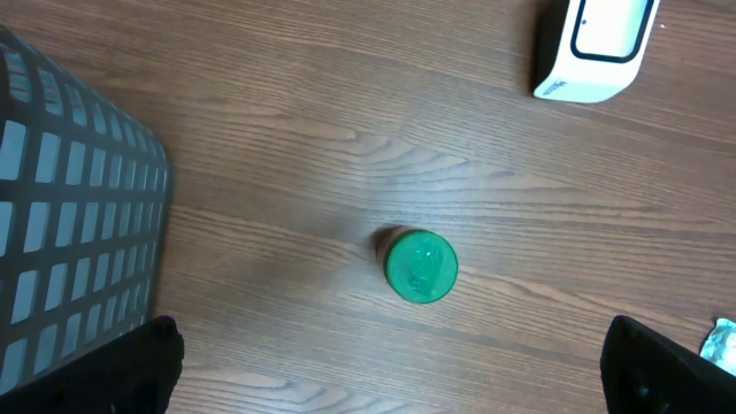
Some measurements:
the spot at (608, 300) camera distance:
437 millimetres
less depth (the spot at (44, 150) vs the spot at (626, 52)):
the spot at (44, 150)
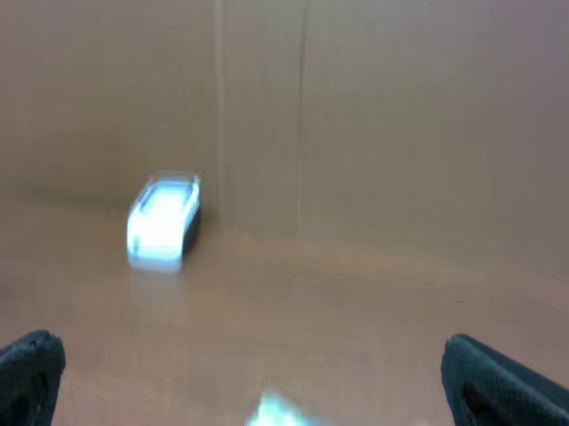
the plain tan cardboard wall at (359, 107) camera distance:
576 millimetres
